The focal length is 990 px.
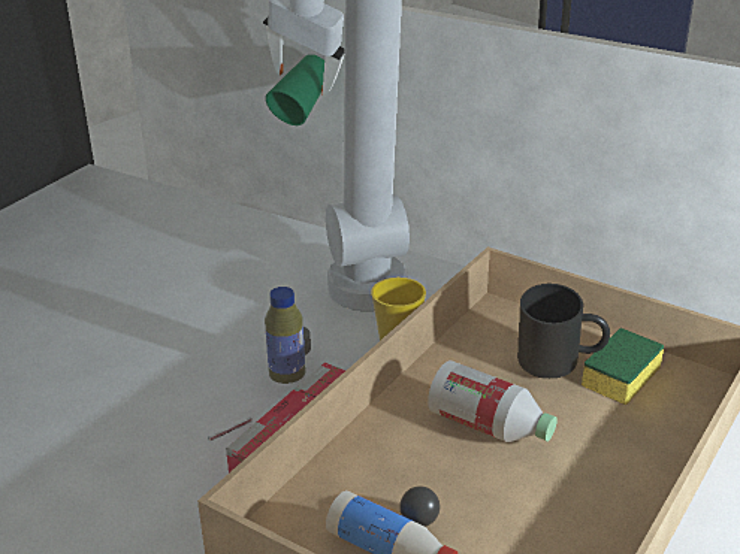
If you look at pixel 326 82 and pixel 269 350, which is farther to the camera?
pixel 326 82

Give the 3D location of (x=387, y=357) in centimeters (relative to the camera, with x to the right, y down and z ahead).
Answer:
(2.3, 10.0, 123.0)

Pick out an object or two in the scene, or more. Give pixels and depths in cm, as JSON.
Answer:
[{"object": "bottle", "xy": [389, 535], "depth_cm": 98.5}, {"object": "cup", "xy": [396, 296], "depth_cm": 134.0}, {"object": "mug", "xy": [553, 341], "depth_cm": 120.3}]

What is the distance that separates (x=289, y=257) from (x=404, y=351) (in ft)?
1.126

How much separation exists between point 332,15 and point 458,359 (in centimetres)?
54.9

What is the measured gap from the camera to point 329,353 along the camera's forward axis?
132.2 cm

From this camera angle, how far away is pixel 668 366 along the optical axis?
127.9 centimetres

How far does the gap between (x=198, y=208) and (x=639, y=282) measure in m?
0.738

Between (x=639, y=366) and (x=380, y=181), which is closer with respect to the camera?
(x=639, y=366)

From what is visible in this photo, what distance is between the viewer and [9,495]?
3.638 feet

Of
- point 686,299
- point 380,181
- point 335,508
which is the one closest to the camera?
point 335,508

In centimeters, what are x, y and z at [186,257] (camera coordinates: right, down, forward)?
(-28.1, -3.0, 153.9)

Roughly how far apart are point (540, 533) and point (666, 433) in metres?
0.233

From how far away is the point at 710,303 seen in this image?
1511 mm

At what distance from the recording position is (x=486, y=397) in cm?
113.7

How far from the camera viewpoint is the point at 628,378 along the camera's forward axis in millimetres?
1197

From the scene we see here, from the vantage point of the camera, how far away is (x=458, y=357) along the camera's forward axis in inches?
51.34

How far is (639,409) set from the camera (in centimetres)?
120.6
